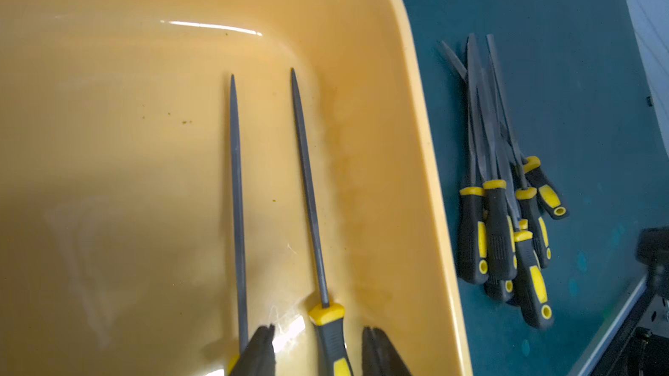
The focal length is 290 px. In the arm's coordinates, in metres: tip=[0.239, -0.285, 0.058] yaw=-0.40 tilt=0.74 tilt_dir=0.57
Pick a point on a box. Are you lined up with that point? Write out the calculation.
Box: pixel (412, 148)
Going straight down, the gripper lands at: (279, 310)
Offset right in the image: about 0.029 m
Offset up in the image: about 0.063 m
Image right, in the arm's axes = (cos(yaw), sin(yaw)) = (cos(-0.40), sin(-0.40)) = (0.921, -0.389)
Image up, in the arm's axes = (-sin(yaw), cos(yaw)) = (0.389, 0.921)
Move = offset right * image right + offset up * image up = 0.029 * (0.921, -0.389) + 0.063 * (0.389, 0.921) = (0.051, 0.047) m
New position = tip + move = (0.239, -0.285) + (0.051, 0.047) = (0.290, -0.238) m
Distance to move = sqrt(0.051^2 + 0.047^2) = 0.069 m
Lined up (within 0.02 m)? 0.069 >= 0.02, so no
